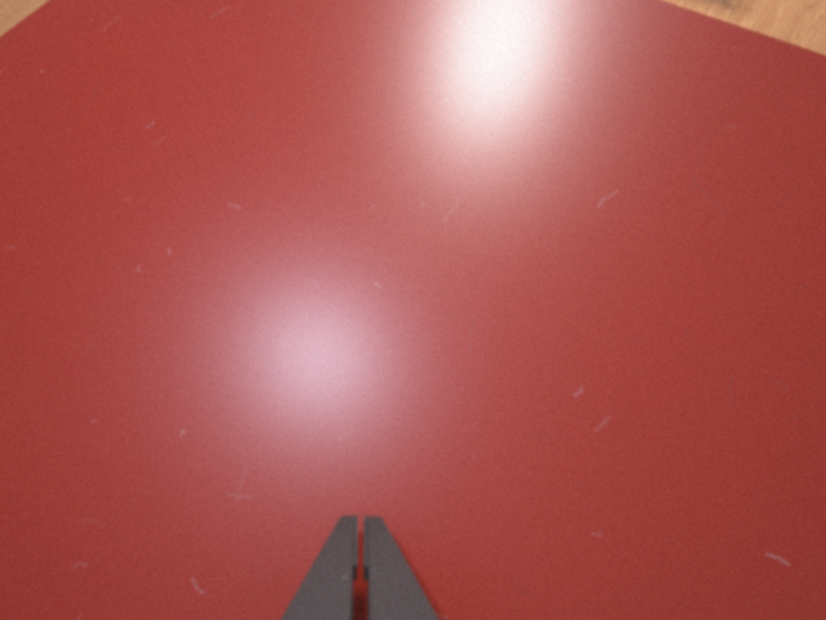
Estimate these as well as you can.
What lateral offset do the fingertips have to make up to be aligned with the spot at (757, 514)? 0.12 metres right
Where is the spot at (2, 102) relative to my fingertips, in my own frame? 0.19 metres left, 0.14 metres up, 0.14 metres forward
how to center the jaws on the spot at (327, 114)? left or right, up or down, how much 0.02 metres left, 0.13 metres up
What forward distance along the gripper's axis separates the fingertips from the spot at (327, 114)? 0.12 metres
